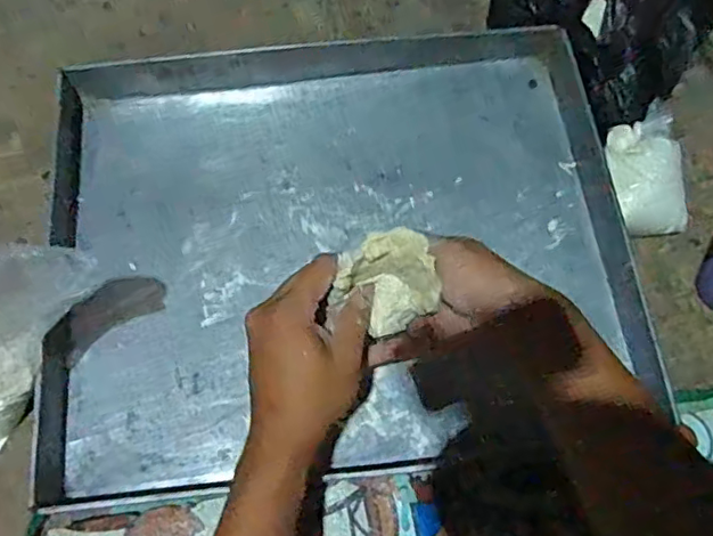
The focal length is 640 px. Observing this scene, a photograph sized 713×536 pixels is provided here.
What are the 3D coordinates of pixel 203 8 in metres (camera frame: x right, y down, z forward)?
(-0.174, -0.294, 0.728)

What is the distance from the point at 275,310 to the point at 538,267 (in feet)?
1.01

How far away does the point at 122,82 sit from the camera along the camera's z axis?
0.64 m

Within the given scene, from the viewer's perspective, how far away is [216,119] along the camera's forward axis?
65.7cm

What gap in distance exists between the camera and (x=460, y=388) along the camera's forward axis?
55.8 cm

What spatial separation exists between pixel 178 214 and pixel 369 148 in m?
0.20

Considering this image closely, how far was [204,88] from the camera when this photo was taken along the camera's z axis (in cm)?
66.4

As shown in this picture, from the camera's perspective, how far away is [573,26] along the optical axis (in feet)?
2.18

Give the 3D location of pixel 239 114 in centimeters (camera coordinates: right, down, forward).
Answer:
(-12.0, -15.8, 66.0)

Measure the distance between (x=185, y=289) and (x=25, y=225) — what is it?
0.566 feet

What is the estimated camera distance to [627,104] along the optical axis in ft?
2.12

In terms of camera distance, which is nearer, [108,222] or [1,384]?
[1,384]

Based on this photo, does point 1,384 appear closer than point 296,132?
Yes

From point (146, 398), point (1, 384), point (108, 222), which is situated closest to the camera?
point (1, 384)

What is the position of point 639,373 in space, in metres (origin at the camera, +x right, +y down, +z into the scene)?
(0.249, 0.093, 0.563)

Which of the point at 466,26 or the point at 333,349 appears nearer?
the point at 333,349

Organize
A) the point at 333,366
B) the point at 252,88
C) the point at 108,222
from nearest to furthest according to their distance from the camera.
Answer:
the point at 333,366 → the point at 108,222 → the point at 252,88

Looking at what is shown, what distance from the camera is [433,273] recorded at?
41.8 cm

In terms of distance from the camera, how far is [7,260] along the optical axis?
1.362 feet

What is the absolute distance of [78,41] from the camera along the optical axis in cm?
69.9

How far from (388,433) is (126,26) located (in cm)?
52.6

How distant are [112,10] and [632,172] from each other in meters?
0.58

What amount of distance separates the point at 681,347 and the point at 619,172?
0.17 m
